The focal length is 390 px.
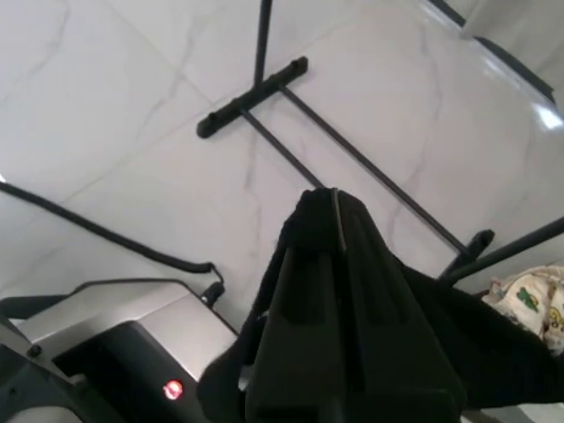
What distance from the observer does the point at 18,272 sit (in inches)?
34.35

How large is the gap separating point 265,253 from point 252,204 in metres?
0.14

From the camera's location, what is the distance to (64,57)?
1.09 meters

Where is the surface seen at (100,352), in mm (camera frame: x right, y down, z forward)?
(-283, 220, 619)

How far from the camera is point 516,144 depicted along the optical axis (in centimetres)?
121.9

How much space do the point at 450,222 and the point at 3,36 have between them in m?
1.32

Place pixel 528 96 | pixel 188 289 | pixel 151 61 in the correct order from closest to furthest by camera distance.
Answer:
pixel 188 289 → pixel 151 61 → pixel 528 96

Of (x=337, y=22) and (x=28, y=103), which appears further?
(x=337, y=22)

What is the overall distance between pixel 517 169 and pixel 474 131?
0.568ft

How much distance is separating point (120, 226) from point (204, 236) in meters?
0.20

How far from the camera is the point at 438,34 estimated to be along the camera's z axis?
4.413ft

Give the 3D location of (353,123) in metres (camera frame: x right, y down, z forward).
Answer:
(0.213, -0.262, 1.159)

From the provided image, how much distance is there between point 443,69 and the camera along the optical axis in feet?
4.23

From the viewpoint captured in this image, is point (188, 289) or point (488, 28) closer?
point (188, 289)

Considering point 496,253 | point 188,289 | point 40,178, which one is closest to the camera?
point 188,289

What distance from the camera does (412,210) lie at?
107.0 cm

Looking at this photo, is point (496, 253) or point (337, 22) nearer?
point (496, 253)

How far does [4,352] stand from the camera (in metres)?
0.37

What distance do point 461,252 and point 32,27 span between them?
52.24 inches

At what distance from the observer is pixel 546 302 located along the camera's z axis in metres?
0.49

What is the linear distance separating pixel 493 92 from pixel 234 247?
1008 millimetres

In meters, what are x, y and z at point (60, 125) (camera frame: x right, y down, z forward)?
(-0.560, -0.218, 1.011)

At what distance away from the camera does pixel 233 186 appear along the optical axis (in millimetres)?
1019
